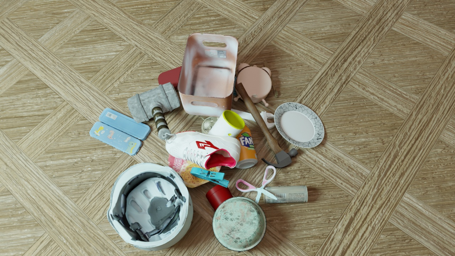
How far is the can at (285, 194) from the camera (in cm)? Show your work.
Edge pixels: (263, 195), (308, 193)
Real span: about 14.2 cm
Span in the image = sqrt((308 - 263)^2 + (195 - 193)^2) = 45 px
Focal length: about 330 px
Depth = focal length * real span / span in the image = 330 * 14.2 / 45 = 104.1 cm
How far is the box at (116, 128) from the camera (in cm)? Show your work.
Edge pixels: (95, 122), (141, 144)
Real span: about 18.8 cm
Span in the image = sqrt((141 - 95)^2 + (144 - 122)^2) = 51 px
Depth = focal length * real span / span in the image = 330 * 18.8 / 51 = 121.6 cm
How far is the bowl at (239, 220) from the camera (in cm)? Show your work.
Edge pixels: (239, 196), (239, 251)
Real span: about 15.5 cm
Span in the image = 251 - 196 = 55 px
Depth = focal length * real span / span in the image = 330 * 15.5 / 55 = 93.0 cm
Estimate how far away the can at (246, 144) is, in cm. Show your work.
Edge pixels: (246, 125), (245, 168)
Real span: about 14.7 cm
Span in the image = sqrt((246 - 245)^2 + (168 - 125)^2) = 43 px
Depth = focal length * real span / span in the image = 330 * 14.7 / 43 = 112.8 cm
